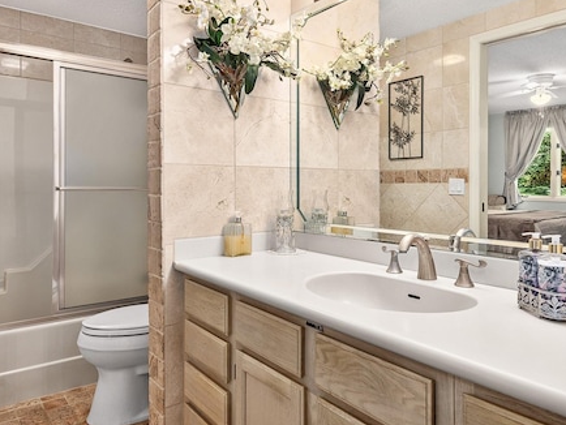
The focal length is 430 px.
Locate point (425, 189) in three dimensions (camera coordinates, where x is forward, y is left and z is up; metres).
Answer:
(1.53, -0.52, 0.08)

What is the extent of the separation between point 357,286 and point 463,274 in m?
0.38

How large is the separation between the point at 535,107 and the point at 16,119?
2873 mm

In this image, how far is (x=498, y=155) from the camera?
1.27m

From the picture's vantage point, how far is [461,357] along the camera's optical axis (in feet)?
2.44

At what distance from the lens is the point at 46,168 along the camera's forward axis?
2848mm

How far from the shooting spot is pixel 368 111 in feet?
5.75

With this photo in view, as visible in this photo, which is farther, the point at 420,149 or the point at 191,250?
the point at 191,250

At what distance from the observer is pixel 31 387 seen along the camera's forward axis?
99.6 inches

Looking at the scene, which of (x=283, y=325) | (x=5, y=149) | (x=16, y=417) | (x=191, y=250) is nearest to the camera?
(x=283, y=325)

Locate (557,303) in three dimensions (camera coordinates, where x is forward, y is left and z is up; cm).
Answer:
(90, -59, -19)

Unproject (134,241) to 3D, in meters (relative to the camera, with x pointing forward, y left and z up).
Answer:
(3.03, 1.00, -0.19)

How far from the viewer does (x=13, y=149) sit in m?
2.77

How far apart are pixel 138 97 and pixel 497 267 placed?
254 cm

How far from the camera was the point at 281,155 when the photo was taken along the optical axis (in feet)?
6.80

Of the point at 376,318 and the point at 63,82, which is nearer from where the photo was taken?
the point at 376,318

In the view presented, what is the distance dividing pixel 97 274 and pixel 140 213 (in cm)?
47

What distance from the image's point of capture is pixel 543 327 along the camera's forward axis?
0.88 meters

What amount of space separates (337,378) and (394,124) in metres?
0.98

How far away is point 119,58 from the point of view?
11.2 feet

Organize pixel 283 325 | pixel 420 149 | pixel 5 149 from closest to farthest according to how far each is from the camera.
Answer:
pixel 283 325, pixel 420 149, pixel 5 149

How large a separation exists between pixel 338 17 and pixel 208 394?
5.33 feet

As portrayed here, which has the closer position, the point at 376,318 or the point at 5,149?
the point at 376,318
